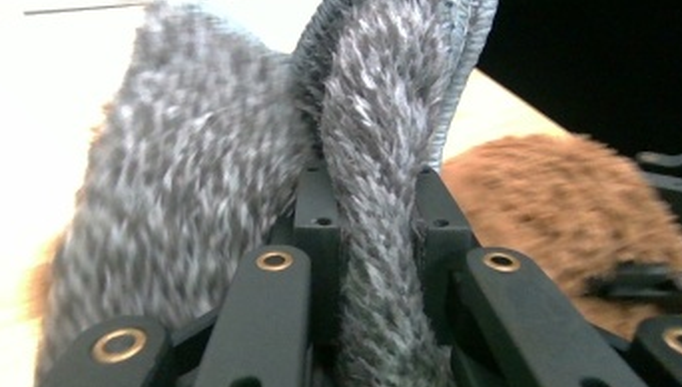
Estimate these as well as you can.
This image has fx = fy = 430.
> Between the cloth at <214, 164> and the toy at <543, 204>, which is at greater depth? Answer in a sentence.
Comparing the cloth at <214, 164> with the toy at <543, 204>, the object at greater depth is the toy.
> Which is closer to where the photo was taken from, the point at <280, 32> or the point at <363, 300>? Answer in a sentence.
From the camera's viewpoint, the closer of the point at <280, 32> and the point at <363, 300> is the point at <363, 300>.
> Distance of the point at <172, 148> from camera < 50 millimeters? Reply YES or NO.
NO
